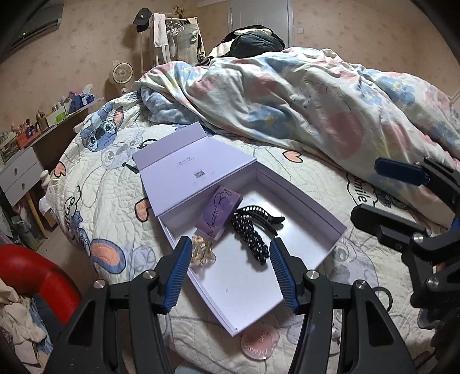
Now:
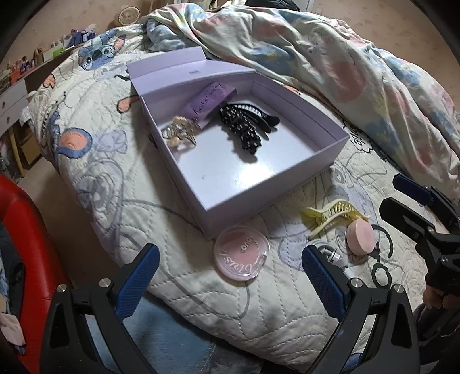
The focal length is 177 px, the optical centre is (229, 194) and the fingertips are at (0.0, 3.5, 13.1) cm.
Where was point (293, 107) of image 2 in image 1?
[296, 199]
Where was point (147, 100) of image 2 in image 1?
[163, 219]
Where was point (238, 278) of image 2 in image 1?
[258, 358]
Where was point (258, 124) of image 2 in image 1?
[266, 227]
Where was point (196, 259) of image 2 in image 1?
[229, 350]
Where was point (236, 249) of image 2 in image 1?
[256, 341]
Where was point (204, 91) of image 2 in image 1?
[213, 198]
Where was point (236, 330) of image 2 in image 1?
out of view
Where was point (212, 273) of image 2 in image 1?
[241, 356]
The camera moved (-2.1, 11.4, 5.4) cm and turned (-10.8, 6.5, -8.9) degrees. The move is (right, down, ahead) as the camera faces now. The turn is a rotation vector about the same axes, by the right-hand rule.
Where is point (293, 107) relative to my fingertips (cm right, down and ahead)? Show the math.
In image 1: (296, 199)
Lens distortion: too large to triangulate
Depth ~ 25.9 cm
Right of the camera ~ 10.8 cm
Down from the camera ~ -14.7 cm
From the fingertips = (right, down, depth) - fingertips = (10.8, -14.7, 25.9) - (0.0, 3.5, 13.1) = (10.8, -18.2, 12.8) cm
Is that point where the fingertips would close? no
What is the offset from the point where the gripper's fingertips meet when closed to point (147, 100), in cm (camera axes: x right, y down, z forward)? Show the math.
In image 1: (163, 219)
Lens distortion: too large to triangulate
Depth ~ 22.3 cm
Right of the camera ~ -12.7 cm
Down from the camera ~ -14.5 cm
From the fingertips = (right, down, depth) - fingertips = (-12.7, -14.5, 22.3) - (0.0, 3.5, 13.1) = (-12.7, -18.0, 9.2) cm
Is that point where the fingertips would close? no
